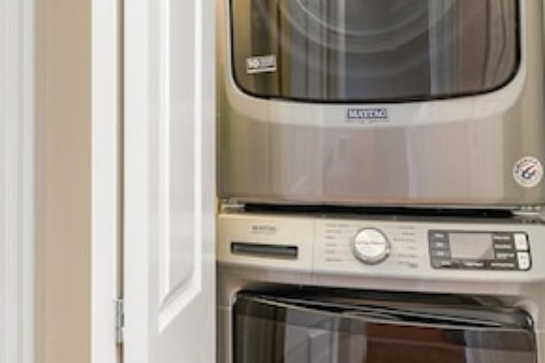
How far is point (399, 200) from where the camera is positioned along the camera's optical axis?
1290 millimetres

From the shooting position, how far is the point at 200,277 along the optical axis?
43.8 inches

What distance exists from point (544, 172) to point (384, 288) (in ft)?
1.24

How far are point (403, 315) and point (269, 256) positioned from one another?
27cm

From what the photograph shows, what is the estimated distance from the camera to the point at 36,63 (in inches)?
38.6

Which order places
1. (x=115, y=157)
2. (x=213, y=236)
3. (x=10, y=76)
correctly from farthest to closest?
(x=213, y=236), (x=10, y=76), (x=115, y=157)

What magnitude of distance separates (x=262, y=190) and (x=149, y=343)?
0.56 metres

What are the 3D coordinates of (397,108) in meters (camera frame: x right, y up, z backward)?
(0.25, 0.15, -1.28)

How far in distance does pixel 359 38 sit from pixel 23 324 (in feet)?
2.84

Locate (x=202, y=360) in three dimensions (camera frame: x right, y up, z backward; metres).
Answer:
(-0.14, -0.32, -1.15)

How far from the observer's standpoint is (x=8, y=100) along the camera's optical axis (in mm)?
931

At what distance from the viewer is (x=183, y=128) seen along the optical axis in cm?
97

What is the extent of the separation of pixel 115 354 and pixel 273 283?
0.54 m

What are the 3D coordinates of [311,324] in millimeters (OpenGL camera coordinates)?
(68, -281, -1289)

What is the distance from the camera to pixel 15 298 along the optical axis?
3.24 feet

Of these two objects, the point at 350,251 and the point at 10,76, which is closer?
the point at 10,76

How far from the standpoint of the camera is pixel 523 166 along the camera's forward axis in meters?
1.26

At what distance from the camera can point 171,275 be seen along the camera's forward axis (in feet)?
3.11

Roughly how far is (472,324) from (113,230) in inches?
29.8

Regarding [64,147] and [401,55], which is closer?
[64,147]

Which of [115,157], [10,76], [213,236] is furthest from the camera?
[213,236]

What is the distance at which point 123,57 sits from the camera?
77 cm

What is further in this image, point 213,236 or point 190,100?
point 213,236
